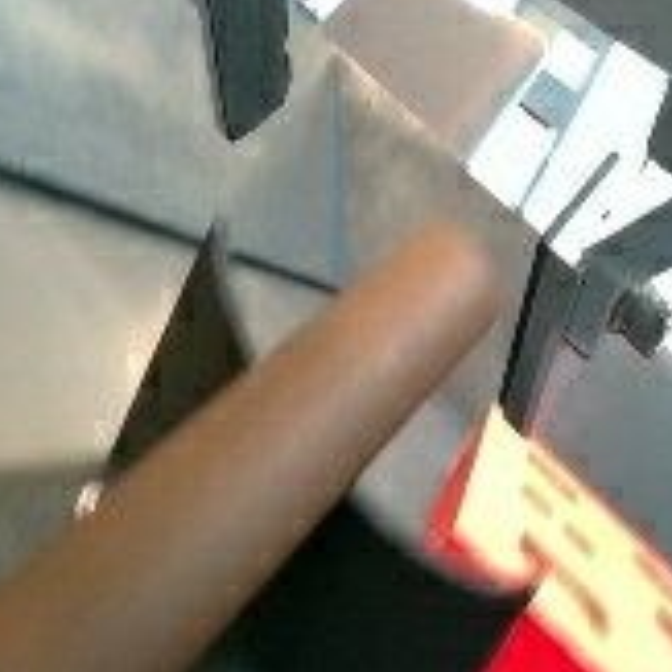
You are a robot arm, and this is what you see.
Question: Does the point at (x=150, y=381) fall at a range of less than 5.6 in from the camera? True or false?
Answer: false

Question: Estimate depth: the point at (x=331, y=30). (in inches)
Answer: 48.2 in

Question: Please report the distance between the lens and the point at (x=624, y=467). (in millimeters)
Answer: 528 mm

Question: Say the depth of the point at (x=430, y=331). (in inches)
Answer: 6.9 in

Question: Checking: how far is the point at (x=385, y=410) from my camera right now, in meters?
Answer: 0.162 m

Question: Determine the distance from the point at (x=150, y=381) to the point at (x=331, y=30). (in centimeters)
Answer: 111.5 cm

